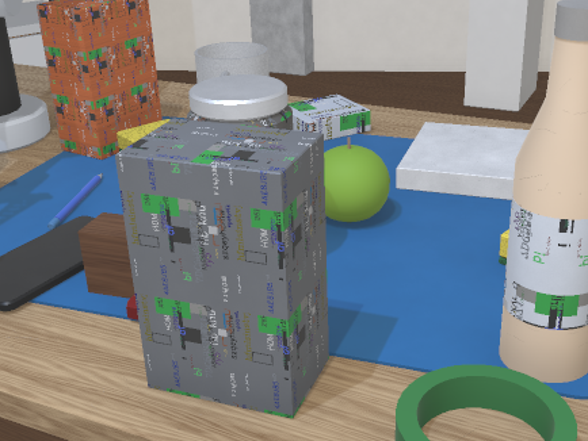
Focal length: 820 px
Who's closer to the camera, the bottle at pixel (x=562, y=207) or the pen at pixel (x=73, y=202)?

bottle

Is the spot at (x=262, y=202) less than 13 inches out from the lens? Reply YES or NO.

NO.

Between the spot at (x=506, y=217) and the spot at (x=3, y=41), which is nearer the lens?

spot at (x=506, y=217)

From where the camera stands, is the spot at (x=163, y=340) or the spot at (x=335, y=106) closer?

spot at (x=163, y=340)

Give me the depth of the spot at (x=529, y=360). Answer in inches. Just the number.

20.2

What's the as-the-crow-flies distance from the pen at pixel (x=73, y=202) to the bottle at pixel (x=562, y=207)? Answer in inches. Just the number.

19.1

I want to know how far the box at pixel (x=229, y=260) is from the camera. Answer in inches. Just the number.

18.2

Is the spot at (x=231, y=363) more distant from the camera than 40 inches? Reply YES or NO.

NO.

